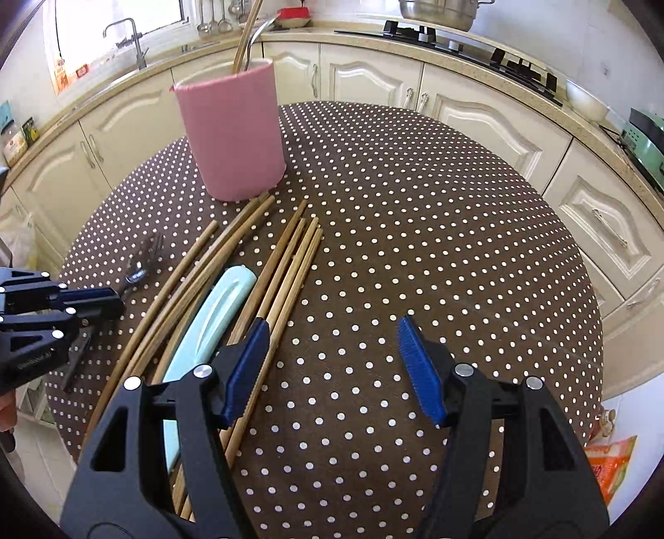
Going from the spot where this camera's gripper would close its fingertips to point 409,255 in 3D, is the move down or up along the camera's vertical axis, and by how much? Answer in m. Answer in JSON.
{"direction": "up", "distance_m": 0.037}

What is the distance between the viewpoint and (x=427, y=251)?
181mm

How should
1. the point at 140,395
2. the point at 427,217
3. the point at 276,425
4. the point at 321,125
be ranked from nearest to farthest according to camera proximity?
1. the point at 140,395
2. the point at 276,425
3. the point at 427,217
4. the point at 321,125

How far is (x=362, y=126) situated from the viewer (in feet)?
0.983

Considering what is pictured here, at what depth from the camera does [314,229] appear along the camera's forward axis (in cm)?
18.9

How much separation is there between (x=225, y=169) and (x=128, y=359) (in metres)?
0.162

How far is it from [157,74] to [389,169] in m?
1.037

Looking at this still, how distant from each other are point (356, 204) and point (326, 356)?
0.125m

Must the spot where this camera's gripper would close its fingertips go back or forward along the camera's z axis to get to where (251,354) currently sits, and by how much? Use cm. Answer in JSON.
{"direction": "back", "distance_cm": 3.7}

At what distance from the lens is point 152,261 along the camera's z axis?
0.559ft

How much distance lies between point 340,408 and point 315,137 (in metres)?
0.273

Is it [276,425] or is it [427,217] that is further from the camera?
[427,217]

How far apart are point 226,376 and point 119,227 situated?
0.231m

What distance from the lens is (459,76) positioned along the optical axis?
44.4 cm

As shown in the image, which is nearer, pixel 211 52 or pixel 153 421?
pixel 153 421

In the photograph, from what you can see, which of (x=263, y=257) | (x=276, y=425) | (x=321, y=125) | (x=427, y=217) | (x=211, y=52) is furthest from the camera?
(x=211, y=52)

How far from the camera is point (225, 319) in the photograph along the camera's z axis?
140 mm

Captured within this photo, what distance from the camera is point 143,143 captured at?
0.771 metres

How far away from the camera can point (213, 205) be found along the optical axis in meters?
0.209

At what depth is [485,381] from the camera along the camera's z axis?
0.066 meters

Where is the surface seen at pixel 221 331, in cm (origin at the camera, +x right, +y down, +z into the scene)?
(-6.6, 4.4, 13.7)

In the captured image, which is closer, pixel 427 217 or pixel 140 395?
pixel 140 395

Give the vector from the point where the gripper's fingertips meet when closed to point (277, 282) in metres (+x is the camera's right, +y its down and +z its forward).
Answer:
(-0.036, -0.020, 0.030)

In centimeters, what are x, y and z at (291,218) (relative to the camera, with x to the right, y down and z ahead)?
(-3.2, -2.9, 19.3)

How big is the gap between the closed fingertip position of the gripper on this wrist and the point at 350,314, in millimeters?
24

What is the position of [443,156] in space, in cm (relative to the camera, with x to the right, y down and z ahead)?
(12.8, -11.8, 26.4)

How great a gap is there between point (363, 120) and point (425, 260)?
0.769ft
